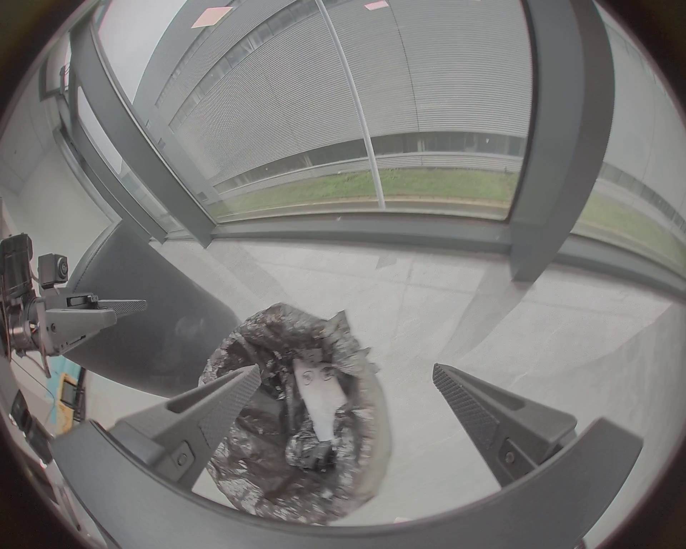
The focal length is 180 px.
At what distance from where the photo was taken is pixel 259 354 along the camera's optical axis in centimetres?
23.2

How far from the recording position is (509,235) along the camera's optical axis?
375mm

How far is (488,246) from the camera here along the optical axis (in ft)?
1.31

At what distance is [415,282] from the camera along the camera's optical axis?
0.45m

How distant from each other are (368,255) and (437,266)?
0.20 m

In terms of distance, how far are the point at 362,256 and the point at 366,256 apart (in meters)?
0.01

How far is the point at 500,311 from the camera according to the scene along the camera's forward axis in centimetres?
33.5

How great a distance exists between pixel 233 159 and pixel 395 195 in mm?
600

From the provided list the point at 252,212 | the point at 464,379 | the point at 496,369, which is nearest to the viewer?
the point at 464,379

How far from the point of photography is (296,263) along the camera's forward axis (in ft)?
2.06

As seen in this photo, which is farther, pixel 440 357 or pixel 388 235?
pixel 388 235

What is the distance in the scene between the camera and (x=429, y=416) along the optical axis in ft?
0.91

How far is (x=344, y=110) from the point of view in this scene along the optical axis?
34.0 cm

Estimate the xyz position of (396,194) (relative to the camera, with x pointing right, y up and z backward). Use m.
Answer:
(0.153, 0.229, -0.493)

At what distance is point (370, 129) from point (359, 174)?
0.444 ft

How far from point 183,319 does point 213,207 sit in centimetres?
83.8

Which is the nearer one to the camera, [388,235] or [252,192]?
[388,235]

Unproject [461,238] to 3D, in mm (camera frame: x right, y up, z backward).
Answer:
(306, 95, -424)

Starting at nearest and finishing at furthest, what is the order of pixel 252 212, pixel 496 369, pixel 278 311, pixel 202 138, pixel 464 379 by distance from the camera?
pixel 464 379 → pixel 278 311 → pixel 496 369 → pixel 202 138 → pixel 252 212

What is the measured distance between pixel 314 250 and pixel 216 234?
0.76m

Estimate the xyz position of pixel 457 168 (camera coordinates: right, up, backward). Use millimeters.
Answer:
(275, 253, -360)

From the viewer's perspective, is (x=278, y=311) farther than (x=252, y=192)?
No

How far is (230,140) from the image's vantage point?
489 mm
